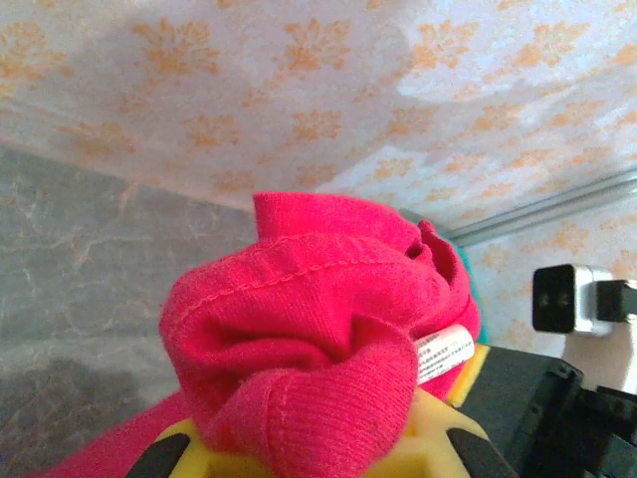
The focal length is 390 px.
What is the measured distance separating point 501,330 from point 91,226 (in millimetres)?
670

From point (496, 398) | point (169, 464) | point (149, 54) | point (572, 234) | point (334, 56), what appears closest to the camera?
point (169, 464)

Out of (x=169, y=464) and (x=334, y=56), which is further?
(x=334, y=56)

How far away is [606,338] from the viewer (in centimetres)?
21.4

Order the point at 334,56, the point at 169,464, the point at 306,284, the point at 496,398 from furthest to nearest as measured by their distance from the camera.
the point at 334,56
the point at 496,398
the point at 306,284
the point at 169,464

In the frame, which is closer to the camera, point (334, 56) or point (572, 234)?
point (334, 56)

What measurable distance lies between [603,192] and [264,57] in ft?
1.968

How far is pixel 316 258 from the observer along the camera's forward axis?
85 millimetres

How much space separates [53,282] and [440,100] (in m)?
0.359

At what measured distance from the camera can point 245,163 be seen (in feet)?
1.319

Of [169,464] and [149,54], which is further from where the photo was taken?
[149,54]

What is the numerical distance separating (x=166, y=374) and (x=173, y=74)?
249 millimetres

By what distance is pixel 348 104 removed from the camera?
13.34 inches

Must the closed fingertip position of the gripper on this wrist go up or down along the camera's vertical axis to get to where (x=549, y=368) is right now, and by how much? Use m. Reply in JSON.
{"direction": "down", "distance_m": 0.030}

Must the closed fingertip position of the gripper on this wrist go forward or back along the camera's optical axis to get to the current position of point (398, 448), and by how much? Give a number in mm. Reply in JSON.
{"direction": "back", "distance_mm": 35}

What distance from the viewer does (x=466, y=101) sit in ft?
1.188

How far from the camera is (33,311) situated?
284 millimetres

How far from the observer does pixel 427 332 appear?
119 mm

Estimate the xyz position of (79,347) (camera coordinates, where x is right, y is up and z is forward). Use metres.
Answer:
(-0.181, -0.083, 0.299)

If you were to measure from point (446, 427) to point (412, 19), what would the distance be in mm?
272

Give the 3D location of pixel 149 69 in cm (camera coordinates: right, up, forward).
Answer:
(-11.2, 11.7, 26.6)

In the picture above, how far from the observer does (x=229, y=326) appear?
0.077 m

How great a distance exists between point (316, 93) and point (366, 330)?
0.274 meters

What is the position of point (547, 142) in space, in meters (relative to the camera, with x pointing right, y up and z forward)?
(0.282, 0.117, 0.468)

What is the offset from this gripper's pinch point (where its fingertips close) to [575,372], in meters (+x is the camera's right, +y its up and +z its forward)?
(0.133, -0.033, 0.105)

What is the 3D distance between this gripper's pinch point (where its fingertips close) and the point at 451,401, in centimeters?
12.7

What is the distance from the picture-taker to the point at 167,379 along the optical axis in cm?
34.5
